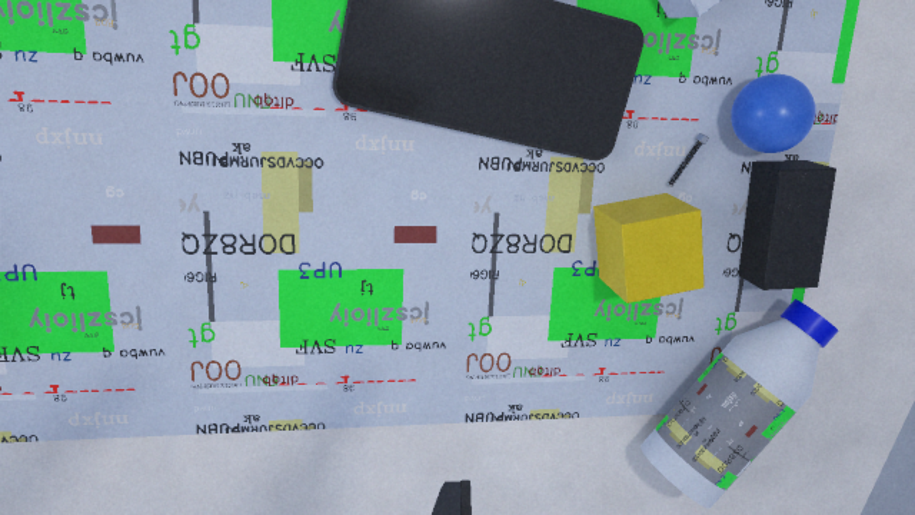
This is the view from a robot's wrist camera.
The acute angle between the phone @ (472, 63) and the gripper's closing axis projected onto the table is 13°.
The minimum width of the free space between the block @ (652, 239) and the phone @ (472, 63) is 2.7 cm.
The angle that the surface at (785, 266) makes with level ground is 0°.
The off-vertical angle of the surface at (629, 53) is 89°.
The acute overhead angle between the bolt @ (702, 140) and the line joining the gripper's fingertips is 57°.
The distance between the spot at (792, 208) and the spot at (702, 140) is 6.3 cm.
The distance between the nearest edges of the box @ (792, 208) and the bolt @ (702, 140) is 3.3 cm.
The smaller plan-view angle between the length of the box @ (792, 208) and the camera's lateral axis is 90°.
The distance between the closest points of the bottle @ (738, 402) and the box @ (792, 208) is 0.9 cm.
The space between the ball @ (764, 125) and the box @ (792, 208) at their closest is 0.9 cm.
